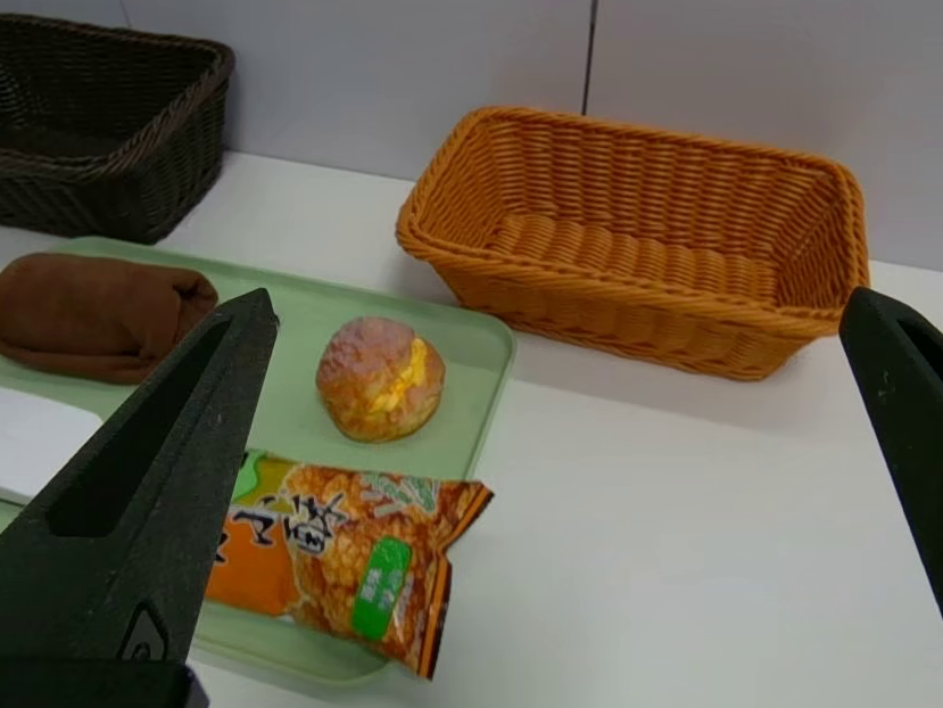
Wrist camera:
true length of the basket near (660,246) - 28.8 centimetres
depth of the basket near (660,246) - 58.9 centimetres
